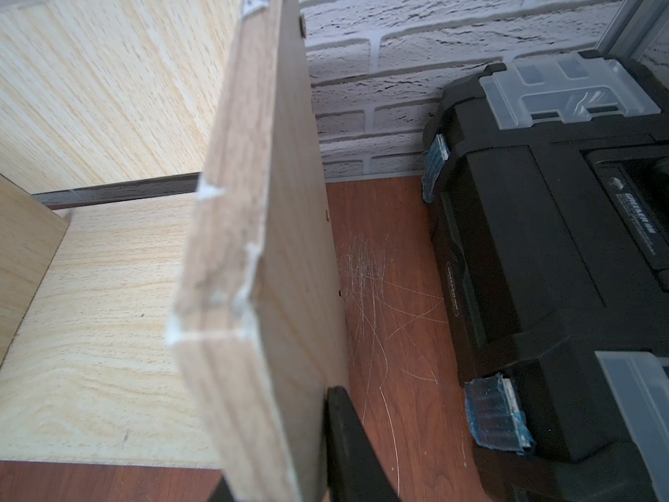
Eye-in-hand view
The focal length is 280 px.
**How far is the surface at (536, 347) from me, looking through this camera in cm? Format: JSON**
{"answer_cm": 20.5}

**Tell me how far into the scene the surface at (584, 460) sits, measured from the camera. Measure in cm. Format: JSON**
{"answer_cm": 17.4}

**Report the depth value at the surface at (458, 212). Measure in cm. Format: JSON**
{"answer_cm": 32.1}

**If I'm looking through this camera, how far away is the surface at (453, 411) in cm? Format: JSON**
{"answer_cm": 33.7}

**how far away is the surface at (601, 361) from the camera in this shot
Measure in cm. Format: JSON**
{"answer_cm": 19.0}

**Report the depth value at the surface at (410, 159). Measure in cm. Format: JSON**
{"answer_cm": 49.9}

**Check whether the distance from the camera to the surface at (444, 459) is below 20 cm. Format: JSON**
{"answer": false}

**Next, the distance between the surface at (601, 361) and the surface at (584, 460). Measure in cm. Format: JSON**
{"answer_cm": 5.5}

